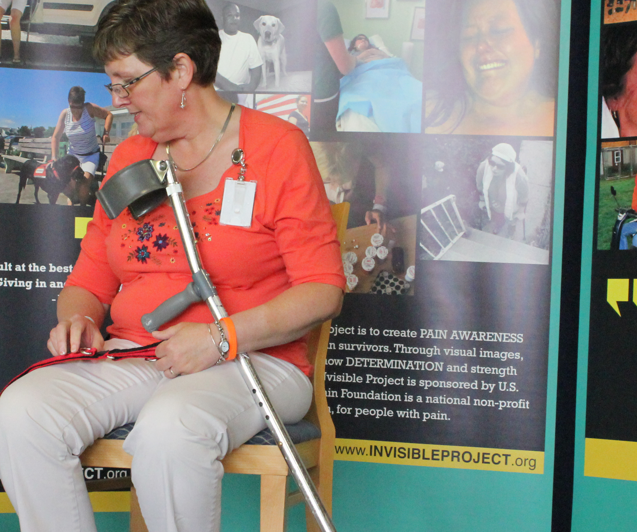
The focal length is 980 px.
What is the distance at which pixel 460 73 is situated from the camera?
2763 millimetres

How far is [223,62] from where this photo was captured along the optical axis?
2.83m

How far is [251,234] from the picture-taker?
1.97m

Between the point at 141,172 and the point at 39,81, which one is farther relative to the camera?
the point at 39,81

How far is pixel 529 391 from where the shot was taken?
107 inches

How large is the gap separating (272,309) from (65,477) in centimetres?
49

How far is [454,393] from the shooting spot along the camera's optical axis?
276cm

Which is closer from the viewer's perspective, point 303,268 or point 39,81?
point 303,268

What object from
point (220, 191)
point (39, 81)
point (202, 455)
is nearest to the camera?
point (202, 455)

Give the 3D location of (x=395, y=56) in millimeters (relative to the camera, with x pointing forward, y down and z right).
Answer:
(2786, -591, 215)

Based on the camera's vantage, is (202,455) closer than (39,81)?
Yes

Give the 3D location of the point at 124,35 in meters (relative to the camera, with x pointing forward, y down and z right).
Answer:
(1.97, -0.46, -0.39)

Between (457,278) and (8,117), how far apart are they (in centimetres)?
133

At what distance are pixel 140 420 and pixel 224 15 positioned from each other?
4.90ft

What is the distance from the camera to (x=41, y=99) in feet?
8.85

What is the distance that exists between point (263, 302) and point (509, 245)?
0.97m

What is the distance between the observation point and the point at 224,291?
2.01 metres

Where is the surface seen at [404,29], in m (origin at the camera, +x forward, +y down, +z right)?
(2.78, -0.67, 0.24)

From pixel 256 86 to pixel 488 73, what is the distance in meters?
0.66

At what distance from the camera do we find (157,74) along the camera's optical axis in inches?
78.1

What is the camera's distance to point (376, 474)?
9.14ft

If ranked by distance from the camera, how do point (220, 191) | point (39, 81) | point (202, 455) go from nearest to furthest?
point (202, 455) < point (220, 191) < point (39, 81)

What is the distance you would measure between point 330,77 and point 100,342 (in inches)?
45.4
